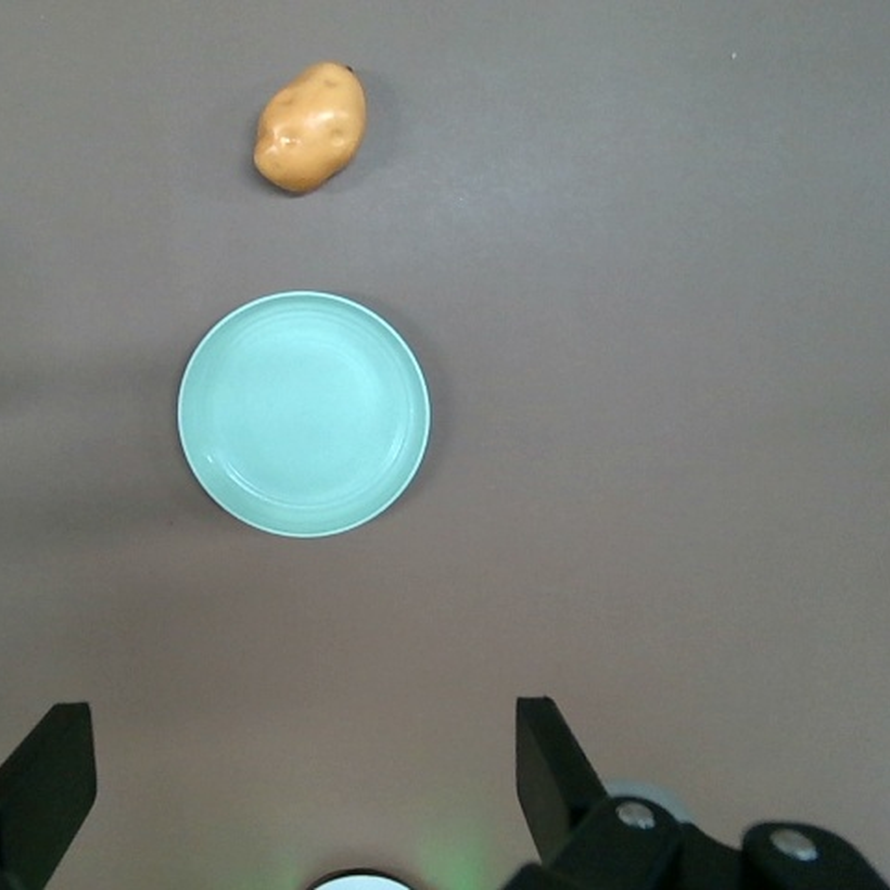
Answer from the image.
If one sentence says the plate near [305, 406] is not left of centre and another says the plate near [305, 406] is not right of centre, which sentence is wrong, the first or the second? Answer in JSON. Answer: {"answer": "the first"}
If the robot turns its camera a little to the right, does the plate near [305, 406] move toward the middle of the view? Answer in JSON. Answer: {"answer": "no"}
